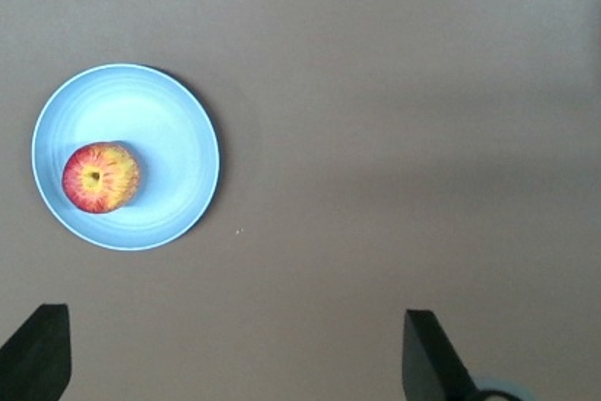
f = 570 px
The Euclidean distance from the gripper fingertips to the apple located at [101, 171] is 0.422 m.
